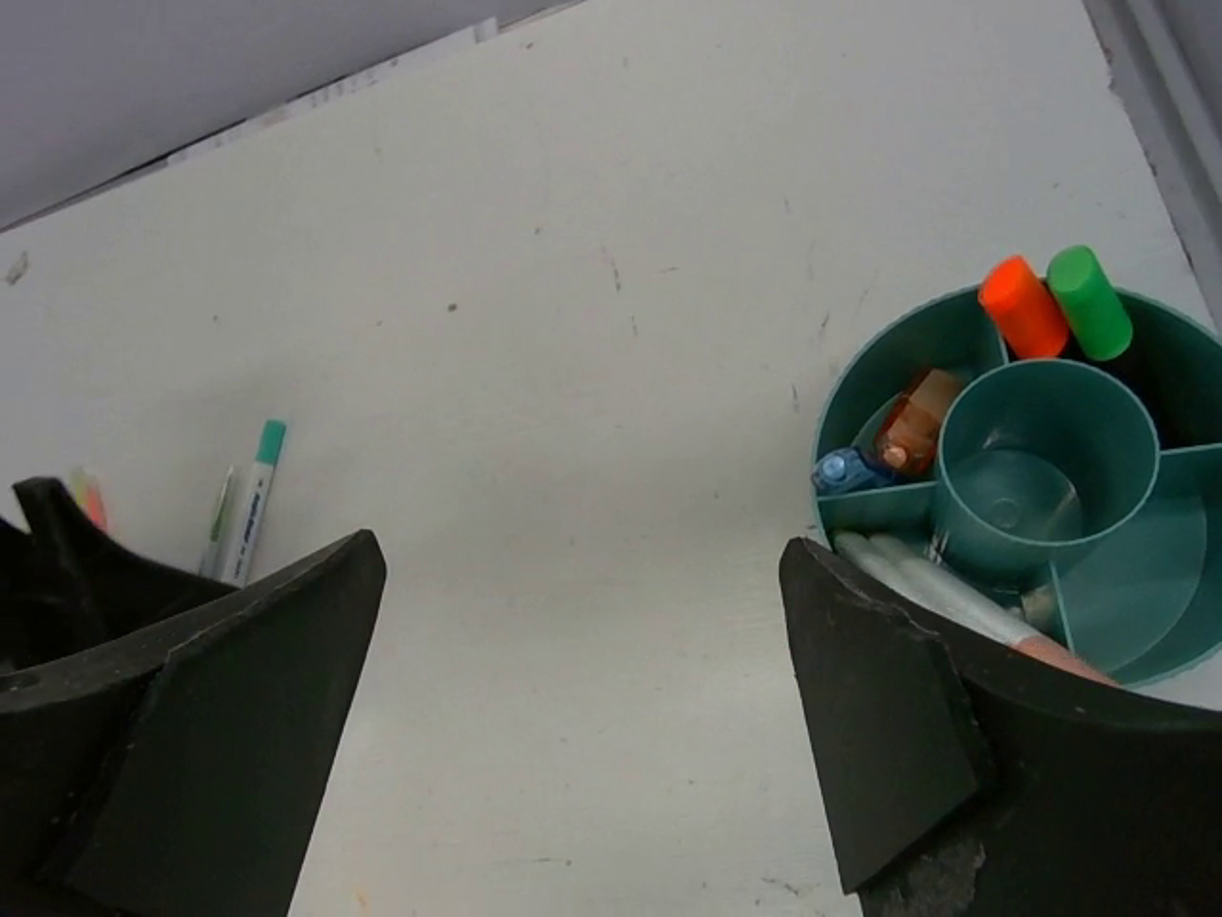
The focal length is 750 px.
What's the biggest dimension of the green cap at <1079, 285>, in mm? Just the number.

42

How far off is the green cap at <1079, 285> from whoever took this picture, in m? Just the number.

0.245

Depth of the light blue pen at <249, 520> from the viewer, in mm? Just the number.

485

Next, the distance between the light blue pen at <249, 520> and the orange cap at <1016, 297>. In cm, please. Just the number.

45.0

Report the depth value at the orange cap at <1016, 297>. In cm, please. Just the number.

25.4

